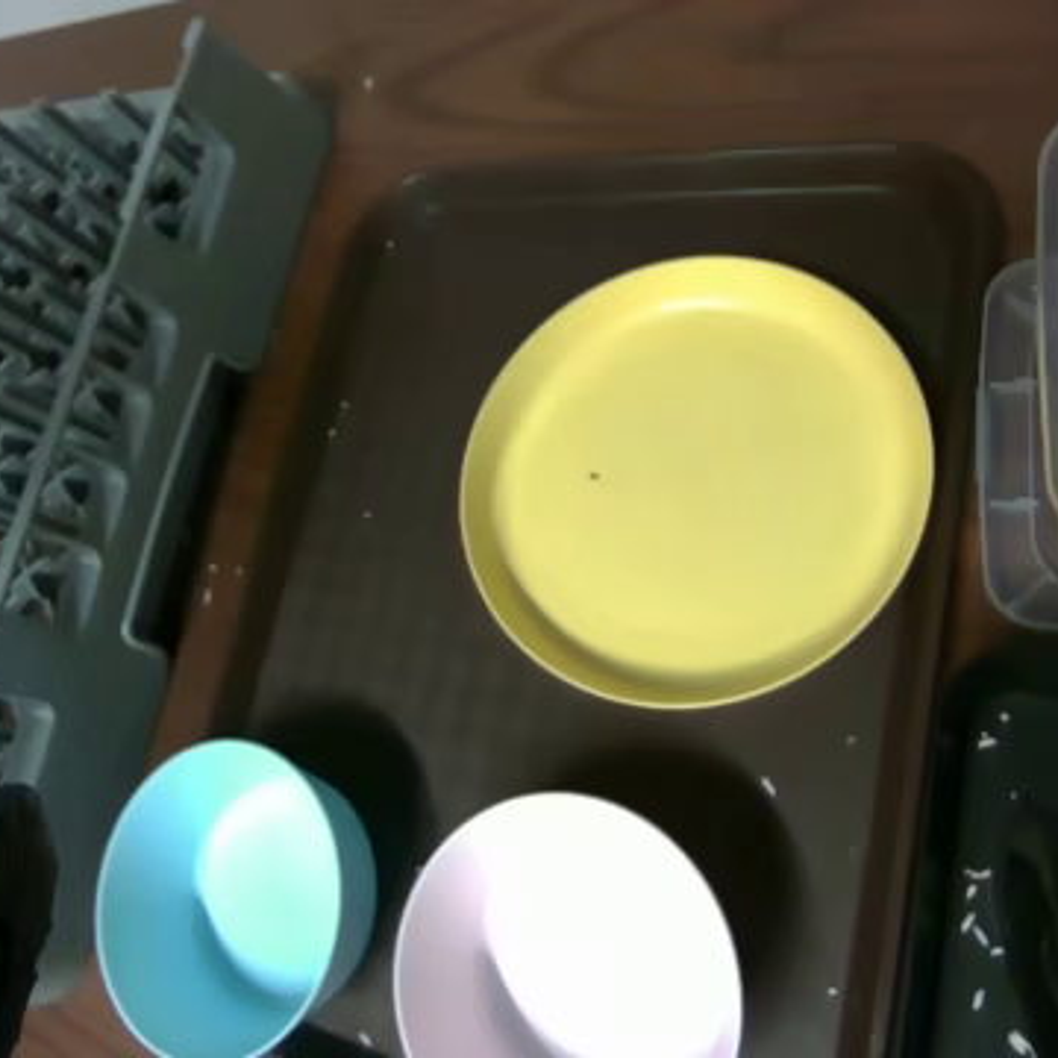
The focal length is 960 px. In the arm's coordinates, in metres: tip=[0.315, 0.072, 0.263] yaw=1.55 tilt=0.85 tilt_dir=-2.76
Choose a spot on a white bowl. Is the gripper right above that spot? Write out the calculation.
White bowl: at (562, 941)
Where the gripper would land: (833, 863)
Offset right in the picture: about -0.098 m
Offset up in the picture: about -0.028 m
Picture right, in the arm's axes = (cos(yaw), sin(yaw)) = (cos(1.55), sin(1.55)) = (0.021, 1.000)
Picture up, in the arm's axes = (-sin(yaw), cos(yaw)) = (-1.000, 0.021)
Move = offset right * picture right + offset up * picture up = -0.098 * (0.021, 1.000) + (-0.028) * (-1.000, 0.021) = (0.026, -0.099) m
Target = tip + move = (0.315, 0.072) + (0.026, -0.099) = (0.341, -0.027) m
Length of the move = sqrt(0.026^2 + (-0.099)^2) = 0.102 m
Lined up (within 0.02 m)? 0.102 >= 0.02, so no
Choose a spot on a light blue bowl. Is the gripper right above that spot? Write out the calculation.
Light blue bowl: at (236, 894)
Where the gripper would land: (833, 863)
Offset right in the picture: about -0.251 m
Offset up in the picture: about -0.014 m
Picture right, in the arm's axes = (cos(yaw), sin(yaw)) = (cos(1.55), sin(1.55)) = (0.021, 1.000)
Picture up, in the arm's axes = (-sin(yaw), cos(yaw)) = (-1.000, 0.021)
Move = offset right * picture right + offset up * picture up = -0.251 * (0.021, 1.000) + (-0.014) * (-1.000, 0.021) = (0.009, -0.251) m
Target = tip + move = (0.315, 0.072) + (0.009, -0.251) = (0.324, -0.179) m
Length of the move = sqrt(0.009^2 + (-0.251)^2) = 0.251 m
Lined up (within 0.02 m)? 0.251 >= 0.02, so no
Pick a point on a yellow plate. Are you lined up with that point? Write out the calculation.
Yellow plate: at (700, 459)
Where the gripper would land: (833, 863)
Offset right in the picture: about -0.036 m
Offset up in the picture: about 0.154 m
Picture right, in the arm's axes = (cos(yaw), sin(yaw)) = (cos(1.55), sin(1.55)) = (0.021, 1.000)
Picture up, in the arm's axes = (-sin(yaw), cos(yaw)) = (-1.000, 0.021)
Move = offset right * picture right + offset up * picture up = -0.036 * (0.021, 1.000) + 0.154 * (-1.000, 0.021) = (-0.155, -0.033) m
Target = tip + move = (0.315, 0.072) + (-0.155, -0.033) = (0.160, 0.039) m
Length of the move = sqrt((-0.155)^2 + (-0.033)^2) = 0.158 m
Lined up (within 0.02 m)? 0.158 >= 0.02, so no
